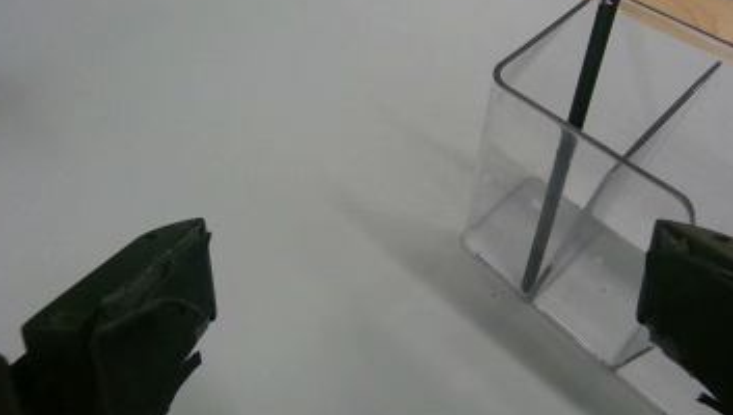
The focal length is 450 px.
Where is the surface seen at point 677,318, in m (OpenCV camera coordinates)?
(0.056, 0.020, 0.078)

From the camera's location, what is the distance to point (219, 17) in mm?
322

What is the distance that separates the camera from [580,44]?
0.509 feet

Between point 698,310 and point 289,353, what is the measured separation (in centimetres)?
15.5

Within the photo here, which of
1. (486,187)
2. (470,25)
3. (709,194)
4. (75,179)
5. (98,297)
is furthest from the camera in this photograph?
(470,25)

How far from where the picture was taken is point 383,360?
188mm

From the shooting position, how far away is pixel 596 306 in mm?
191

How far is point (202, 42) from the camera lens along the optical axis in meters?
0.308

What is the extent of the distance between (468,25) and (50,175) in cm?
26.8

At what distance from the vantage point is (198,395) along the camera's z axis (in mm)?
185

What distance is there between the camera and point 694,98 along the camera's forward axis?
0.132m

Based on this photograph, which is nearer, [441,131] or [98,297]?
[98,297]

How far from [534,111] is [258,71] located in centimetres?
21.2

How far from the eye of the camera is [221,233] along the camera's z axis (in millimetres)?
227

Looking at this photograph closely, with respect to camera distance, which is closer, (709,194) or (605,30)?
(605,30)

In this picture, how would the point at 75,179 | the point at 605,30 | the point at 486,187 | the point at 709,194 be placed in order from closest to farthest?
the point at 605,30 < the point at 486,187 < the point at 709,194 < the point at 75,179

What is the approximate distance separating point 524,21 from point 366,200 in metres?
0.174

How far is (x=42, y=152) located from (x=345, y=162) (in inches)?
6.92

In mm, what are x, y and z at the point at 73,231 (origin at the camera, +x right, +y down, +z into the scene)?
(-149, 12, 233)

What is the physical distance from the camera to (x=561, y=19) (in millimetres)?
141

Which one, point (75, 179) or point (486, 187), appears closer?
point (486, 187)

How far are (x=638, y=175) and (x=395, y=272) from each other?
0.120 m

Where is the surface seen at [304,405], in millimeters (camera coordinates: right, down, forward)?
(-25, 80, 181)
